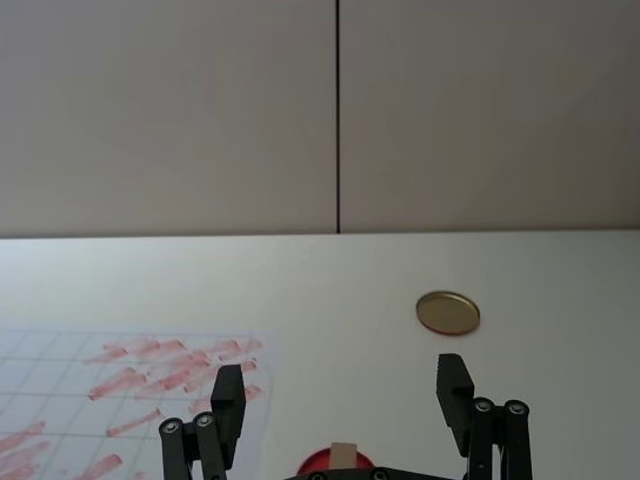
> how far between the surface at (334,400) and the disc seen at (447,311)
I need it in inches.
6.5
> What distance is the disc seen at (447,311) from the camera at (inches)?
19.3
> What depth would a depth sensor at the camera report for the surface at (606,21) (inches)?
19.9
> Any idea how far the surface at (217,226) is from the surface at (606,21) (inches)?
20.5
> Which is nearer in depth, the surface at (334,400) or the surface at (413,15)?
surface at (334,400)
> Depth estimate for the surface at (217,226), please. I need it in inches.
24.6
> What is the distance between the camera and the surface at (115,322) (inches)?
18.9
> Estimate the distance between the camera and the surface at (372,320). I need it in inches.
19.0
